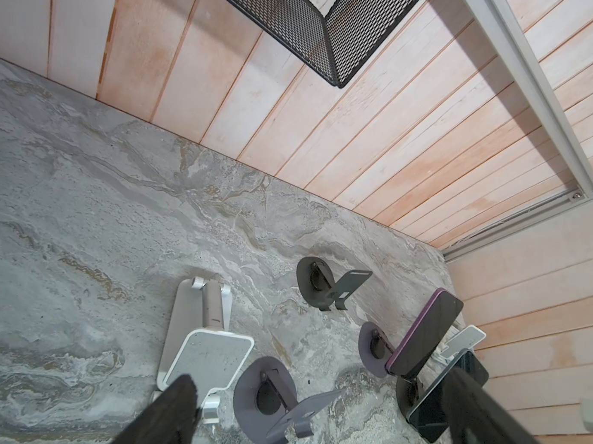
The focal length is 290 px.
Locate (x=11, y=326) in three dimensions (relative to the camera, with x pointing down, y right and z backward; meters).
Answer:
(0.081, -0.236, -0.262)

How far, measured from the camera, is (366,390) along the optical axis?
0.449 meters

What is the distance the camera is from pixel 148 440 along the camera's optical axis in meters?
0.071

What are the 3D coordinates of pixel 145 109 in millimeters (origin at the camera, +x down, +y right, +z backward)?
(-149, -211, -429)

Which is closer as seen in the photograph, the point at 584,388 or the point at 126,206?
the point at 126,206

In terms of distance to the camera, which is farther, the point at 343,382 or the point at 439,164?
the point at 439,164

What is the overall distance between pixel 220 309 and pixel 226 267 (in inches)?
3.28

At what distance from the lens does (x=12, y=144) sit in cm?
32.2

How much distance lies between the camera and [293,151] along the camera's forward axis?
1.685ft

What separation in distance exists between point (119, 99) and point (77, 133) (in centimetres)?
7.9

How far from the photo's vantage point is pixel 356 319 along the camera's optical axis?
50.5 centimetres

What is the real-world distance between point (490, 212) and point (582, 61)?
1.305ft

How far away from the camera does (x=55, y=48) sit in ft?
1.179

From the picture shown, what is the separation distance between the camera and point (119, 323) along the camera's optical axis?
0.306 meters

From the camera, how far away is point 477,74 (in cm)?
41.9

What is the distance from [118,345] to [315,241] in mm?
320

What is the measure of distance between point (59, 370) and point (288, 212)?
34.2 cm

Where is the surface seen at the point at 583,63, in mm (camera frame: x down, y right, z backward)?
(-227, 440, -408)

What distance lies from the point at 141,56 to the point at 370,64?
29.6 cm

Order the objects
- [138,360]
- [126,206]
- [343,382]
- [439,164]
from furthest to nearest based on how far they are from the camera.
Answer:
[439,164], [343,382], [126,206], [138,360]

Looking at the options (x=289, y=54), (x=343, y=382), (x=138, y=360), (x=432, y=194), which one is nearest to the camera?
(x=138, y=360)

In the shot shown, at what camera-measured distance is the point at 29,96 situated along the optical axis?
352 mm

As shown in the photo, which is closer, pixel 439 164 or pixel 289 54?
pixel 289 54
